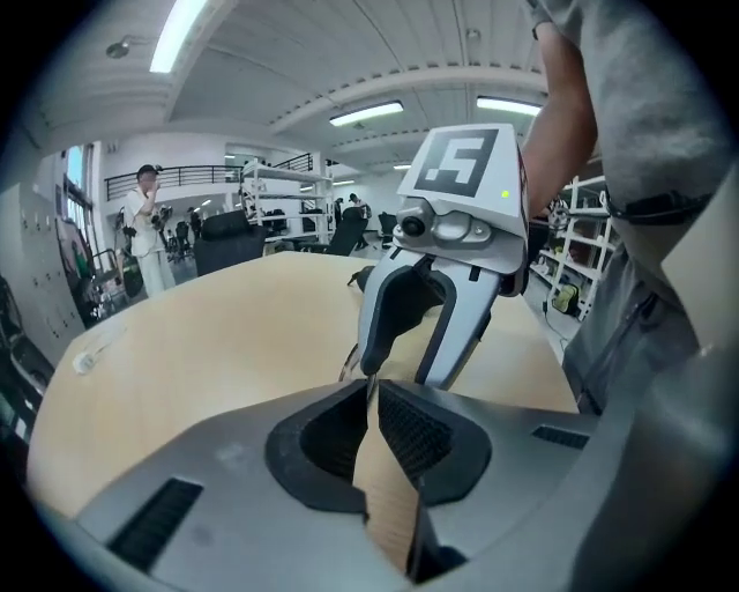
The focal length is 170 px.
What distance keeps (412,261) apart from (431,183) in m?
0.064

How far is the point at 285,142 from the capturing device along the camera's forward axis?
2792mm

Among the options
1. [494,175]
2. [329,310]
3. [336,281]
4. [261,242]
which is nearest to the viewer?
[494,175]

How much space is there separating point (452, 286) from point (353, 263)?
50.5 centimetres

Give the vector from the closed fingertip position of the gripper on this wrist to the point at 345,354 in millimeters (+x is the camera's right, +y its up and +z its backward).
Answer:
(-42, -22, -103)

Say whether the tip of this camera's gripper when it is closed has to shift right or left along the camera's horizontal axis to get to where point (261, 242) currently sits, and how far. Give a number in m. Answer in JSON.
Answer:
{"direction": "left", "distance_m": 0.763}

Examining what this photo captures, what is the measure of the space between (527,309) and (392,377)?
1.084 ft

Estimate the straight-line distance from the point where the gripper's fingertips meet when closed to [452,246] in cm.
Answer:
10.4

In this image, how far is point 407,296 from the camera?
163 mm

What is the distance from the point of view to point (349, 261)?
616mm

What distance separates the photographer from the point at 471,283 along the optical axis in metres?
0.115

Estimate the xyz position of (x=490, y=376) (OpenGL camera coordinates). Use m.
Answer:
(0.135, -0.094, -0.168)

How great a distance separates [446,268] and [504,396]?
0.495 ft

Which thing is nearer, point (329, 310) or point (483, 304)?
point (483, 304)

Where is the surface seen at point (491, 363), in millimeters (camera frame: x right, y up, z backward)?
(148, -85, -185)

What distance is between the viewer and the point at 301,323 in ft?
0.896

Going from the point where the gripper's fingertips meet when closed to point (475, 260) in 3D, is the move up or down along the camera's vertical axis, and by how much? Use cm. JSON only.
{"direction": "up", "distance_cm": 7.8}

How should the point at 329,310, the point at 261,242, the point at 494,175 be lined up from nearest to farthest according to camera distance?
the point at 494,175 < the point at 329,310 < the point at 261,242

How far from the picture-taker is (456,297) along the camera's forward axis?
11.8 centimetres

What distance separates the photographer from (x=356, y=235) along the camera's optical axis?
4.992 ft

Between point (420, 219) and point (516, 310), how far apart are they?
1.054 ft

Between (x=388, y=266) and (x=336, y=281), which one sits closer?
(x=388, y=266)

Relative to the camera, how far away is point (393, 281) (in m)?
0.149

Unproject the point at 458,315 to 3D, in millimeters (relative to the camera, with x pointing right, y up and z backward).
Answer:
(60, -14, -114)

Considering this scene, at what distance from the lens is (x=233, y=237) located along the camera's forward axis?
0.960 metres

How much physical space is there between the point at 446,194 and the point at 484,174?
0.034m

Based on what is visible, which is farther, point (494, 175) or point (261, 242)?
point (261, 242)
